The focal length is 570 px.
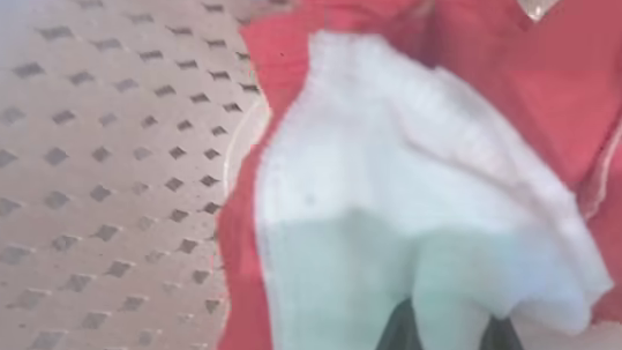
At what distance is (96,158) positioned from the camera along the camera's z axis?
0.630 ft

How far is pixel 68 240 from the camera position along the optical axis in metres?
0.20

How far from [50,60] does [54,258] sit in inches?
2.53

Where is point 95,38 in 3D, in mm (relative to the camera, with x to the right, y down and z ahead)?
(-50, -32, 160)

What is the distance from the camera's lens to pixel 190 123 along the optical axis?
0.678 ft

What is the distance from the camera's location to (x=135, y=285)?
0.692 ft

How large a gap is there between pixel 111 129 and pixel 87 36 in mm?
37

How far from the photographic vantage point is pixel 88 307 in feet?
0.66

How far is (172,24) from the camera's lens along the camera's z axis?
16.4 cm

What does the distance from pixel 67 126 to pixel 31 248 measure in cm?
3.9

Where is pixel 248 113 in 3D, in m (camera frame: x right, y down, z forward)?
(-0.021, -0.021, 0.218)

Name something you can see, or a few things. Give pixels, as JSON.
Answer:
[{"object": "clothes", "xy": [564, 90]}]

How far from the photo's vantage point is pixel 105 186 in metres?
0.20

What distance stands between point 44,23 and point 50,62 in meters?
0.01

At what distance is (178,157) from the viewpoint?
0.21 metres
